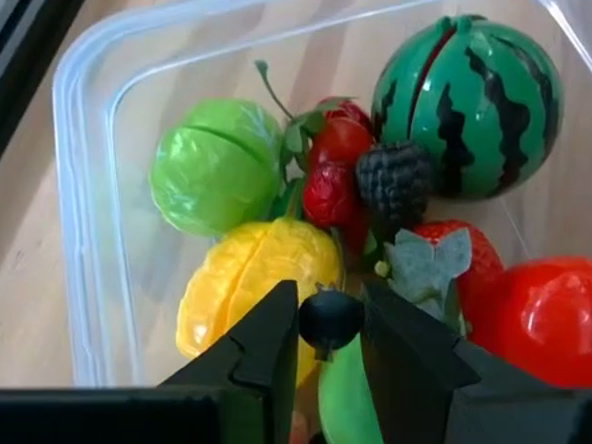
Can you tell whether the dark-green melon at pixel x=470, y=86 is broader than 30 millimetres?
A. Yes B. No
A. Yes
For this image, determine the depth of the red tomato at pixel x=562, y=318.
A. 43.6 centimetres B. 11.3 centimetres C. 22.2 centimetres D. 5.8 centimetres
B. 11.3 centimetres
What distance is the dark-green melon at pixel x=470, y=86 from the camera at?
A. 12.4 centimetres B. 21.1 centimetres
A. 12.4 centimetres
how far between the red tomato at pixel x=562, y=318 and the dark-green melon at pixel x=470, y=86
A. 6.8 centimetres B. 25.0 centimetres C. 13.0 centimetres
A. 6.8 centimetres
